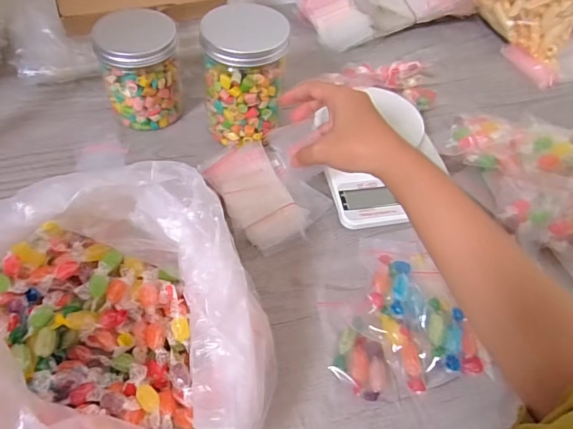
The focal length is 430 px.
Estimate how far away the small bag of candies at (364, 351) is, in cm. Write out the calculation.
Edge pixels: (355, 302), (367, 400)
Real size ≈ 8.3 cm
Size in the image = √((367 − 355)² + (400 − 302)²) = 99 px
Depth = focal length × real size ÷ size in the image = 430 × 8.3 ÷ 99 = 36.1 cm
